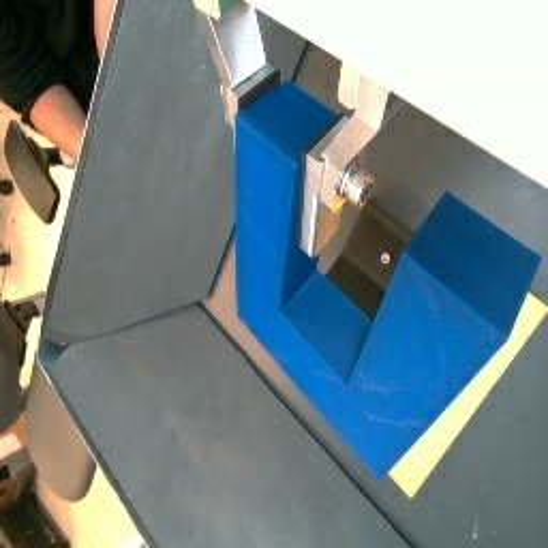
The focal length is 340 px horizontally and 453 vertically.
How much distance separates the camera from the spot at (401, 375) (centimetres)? It's roughly 11.9 centimetres from the lens.
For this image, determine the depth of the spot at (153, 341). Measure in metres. That's 0.498 metres.
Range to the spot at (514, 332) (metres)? The depth is 0.311 metres.
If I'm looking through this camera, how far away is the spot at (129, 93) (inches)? 15.8 inches, roughly.
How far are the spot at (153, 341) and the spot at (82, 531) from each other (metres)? Best guess: 2.760 metres.
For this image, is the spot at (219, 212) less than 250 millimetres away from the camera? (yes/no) no
